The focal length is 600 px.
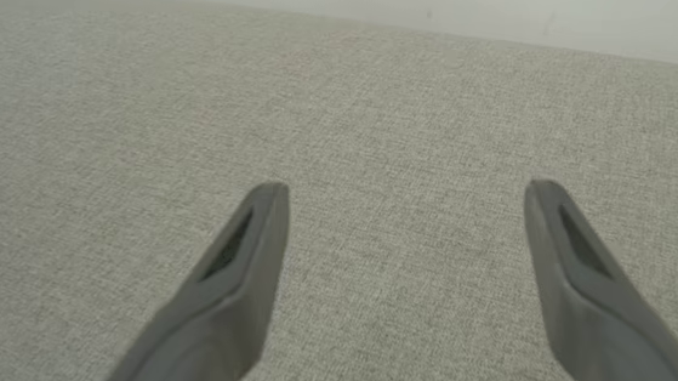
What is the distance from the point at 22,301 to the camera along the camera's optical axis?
21.2 cm

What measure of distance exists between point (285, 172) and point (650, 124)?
0.505ft

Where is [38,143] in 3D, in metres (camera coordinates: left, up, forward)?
(0.128, 0.021, 0.273)

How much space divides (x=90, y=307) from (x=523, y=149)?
0.535 feet

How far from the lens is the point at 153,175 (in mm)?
248

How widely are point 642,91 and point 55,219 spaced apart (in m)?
0.251

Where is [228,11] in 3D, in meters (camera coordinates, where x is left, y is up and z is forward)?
(0.069, 0.113, 0.380)

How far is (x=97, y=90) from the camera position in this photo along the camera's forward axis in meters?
0.303

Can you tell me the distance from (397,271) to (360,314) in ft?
0.063

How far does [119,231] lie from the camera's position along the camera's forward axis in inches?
8.98

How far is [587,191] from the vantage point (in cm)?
21.1

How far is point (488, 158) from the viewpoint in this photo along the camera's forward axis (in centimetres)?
23.1

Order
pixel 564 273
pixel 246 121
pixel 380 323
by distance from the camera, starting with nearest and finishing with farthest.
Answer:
pixel 564 273 → pixel 380 323 → pixel 246 121

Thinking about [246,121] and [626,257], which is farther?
[246,121]

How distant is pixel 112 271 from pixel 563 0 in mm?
359

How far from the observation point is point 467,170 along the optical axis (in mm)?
227

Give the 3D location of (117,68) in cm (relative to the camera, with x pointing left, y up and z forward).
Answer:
(11.2, 6.3, 31.7)

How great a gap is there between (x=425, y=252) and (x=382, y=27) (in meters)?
0.177

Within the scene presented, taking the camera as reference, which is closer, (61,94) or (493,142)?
(493,142)

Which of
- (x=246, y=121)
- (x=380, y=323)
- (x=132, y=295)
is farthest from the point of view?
(x=246, y=121)

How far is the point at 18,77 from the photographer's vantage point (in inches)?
12.71

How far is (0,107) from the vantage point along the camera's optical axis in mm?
301
